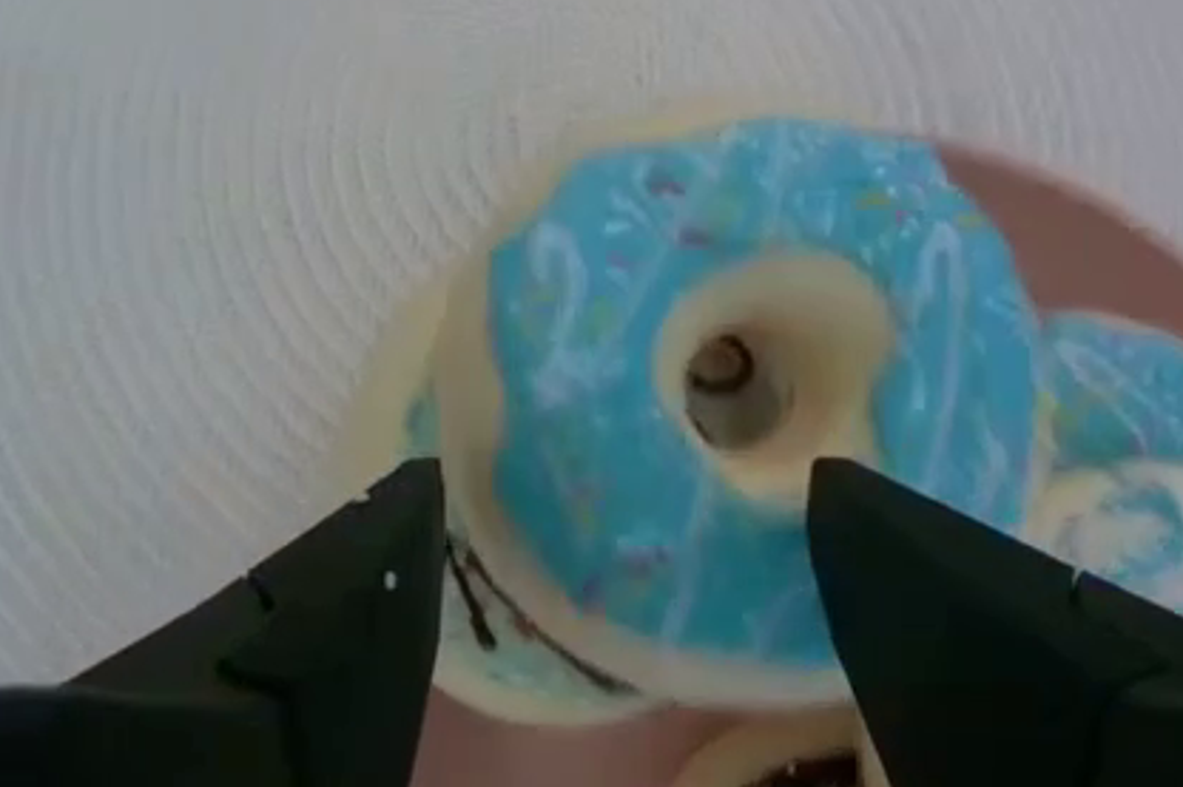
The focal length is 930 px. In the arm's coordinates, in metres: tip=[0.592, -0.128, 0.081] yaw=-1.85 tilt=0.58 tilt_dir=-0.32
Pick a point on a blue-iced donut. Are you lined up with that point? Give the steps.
Blue-iced donut: pixel (769, 387)
Where the gripper would land: (628, 493)
Offset right in the picture ≈ 0.022 m
Offset up in the picture ≈ 0.016 m
Picture right, in the arm's axes = (cos(yaw), sin(yaw)) = (cos(-1.85), sin(-1.85)) = (-0.276, -0.961)
Picture up, in the arm's axes = (-sin(yaw), cos(yaw)) = (0.961, -0.276)
Move = offset right × picture right + offset up × picture up = 0.022 × (-0.276, -0.961) + 0.016 × (0.961, -0.276) = (0.009, -0.026) m
Goal = tip + move = (0.592, -0.128) + (0.009, -0.026) = (0.601, -0.154) m
Length of the move = √(0.009² + (-0.026)²) = 0.028 m
Lined up (within 0.02 m)? 0.028 ≥ 0.02, so no
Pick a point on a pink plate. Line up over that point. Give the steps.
Pink plate: pixel (1178, 271)
Where the gripper would land: (628, 493)
Offset right in the picture ≈ 0.126 m
Offset up in the picture ≈ 0.050 m
Picture right, in the arm's axes = (cos(yaw), sin(yaw)) = (cos(-1.85), sin(-1.85)) = (-0.276, -0.961)
Picture up, in the arm's axes = (-sin(yaw), cos(yaw)) = (0.961, -0.276)
Move = offset right × picture right + offset up × picture up = 0.126 × (-0.276, -0.961) + 0.050 × (0.961, -0.276) = (0.013, -0.135) m
Goal = tip + move = (0.592, -0.128) + (0.013, -0.135) = (0.605, -0.263) m
Length of the move = √(0.013² + (-0.135)²) = 0.136 m
Already lined up (within 0.02 m)? 0.136 ≥ 0.02, so no
